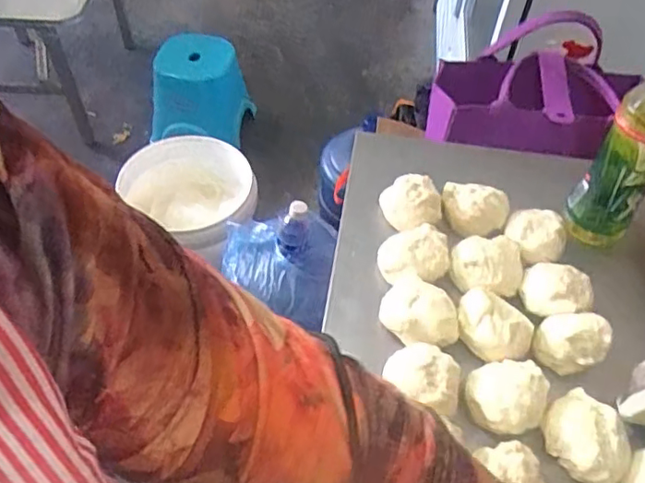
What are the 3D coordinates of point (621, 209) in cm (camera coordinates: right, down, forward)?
(32.3, -3.4, 63.7)

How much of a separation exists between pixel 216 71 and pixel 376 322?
132.5 centimetres

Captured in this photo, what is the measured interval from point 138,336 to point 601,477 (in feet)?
1.410

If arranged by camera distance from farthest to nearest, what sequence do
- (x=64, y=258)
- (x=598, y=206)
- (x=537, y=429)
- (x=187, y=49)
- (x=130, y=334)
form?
(x=187, y=49) → (x=598, y=206) → (x=537, y=429) → (x=130, y=334) → (x=64, y=258)

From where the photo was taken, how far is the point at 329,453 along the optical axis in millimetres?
298

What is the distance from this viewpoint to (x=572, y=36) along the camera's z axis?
3.680 feet

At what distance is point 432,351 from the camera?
1.802 ft

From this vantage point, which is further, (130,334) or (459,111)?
(459,111)

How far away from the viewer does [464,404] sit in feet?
1.723

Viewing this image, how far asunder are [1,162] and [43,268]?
35 millimetres

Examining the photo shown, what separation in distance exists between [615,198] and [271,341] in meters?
0.493

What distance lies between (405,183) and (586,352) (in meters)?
0.259

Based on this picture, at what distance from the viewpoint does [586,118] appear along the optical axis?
0.793 m

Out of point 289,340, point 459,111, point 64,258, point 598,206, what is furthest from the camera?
point 459,111

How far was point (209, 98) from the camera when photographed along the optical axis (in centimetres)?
167.0

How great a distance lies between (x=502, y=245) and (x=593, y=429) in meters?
0.206

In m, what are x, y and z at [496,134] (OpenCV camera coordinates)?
(0.249, -0.154, 0.836)

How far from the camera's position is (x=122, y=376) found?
0.214 meters

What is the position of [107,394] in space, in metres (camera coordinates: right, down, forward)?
(-0.080, 0.057, 0.212)

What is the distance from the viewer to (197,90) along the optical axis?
65.12 inches

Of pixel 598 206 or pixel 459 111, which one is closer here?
pixel 598 206

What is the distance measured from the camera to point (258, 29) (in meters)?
2.492

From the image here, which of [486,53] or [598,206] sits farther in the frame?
[486,53]
